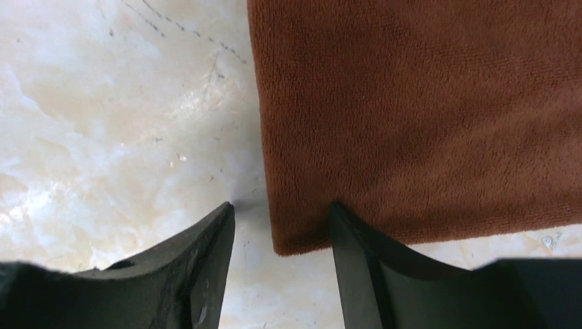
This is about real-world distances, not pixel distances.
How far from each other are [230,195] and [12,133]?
0.335ft

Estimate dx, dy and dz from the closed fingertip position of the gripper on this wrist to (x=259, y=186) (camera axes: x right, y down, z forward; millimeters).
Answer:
(-12, -10, 0)

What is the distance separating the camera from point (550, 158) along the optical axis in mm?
141

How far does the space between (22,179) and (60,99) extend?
46mm

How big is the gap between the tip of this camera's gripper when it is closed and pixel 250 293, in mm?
59

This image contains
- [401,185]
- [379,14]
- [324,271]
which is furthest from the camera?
[324,271]

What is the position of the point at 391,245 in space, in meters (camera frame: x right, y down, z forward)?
(0.030, 0.024, 0.090)

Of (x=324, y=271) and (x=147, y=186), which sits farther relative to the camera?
(x=324, y=271)

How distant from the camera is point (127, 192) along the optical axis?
14.5 centimetres

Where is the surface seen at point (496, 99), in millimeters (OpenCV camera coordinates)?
(92, -30, 131)

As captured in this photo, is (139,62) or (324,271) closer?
(139,62)

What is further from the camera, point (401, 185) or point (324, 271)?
point (324, 271)

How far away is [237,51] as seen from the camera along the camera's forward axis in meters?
0.130

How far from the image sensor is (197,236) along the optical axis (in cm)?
9.6

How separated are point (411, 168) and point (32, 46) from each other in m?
0.174

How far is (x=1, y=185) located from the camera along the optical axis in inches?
5.50

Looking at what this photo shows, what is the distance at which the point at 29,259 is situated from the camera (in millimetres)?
152

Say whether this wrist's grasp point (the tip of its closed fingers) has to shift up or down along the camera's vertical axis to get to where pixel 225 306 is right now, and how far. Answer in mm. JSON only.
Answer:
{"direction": "down", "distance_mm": 60}

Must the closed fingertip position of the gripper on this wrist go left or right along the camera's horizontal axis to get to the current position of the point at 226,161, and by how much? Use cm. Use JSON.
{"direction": "left", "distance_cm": 2.7}

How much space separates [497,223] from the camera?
14.8 centimetres

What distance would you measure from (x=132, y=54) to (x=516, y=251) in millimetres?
230

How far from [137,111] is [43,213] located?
7.3 cm

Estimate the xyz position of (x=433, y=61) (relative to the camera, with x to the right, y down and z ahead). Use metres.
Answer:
(0.061, -0.045, 0.126)

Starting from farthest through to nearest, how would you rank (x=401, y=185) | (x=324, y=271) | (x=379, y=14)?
1. (x=324, y=271)
2. (x=401, y=185)
3. (x=379, y=14)

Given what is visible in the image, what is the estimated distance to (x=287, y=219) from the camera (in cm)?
14.5

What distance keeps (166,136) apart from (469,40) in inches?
5.51

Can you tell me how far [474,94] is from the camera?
13.0 cm
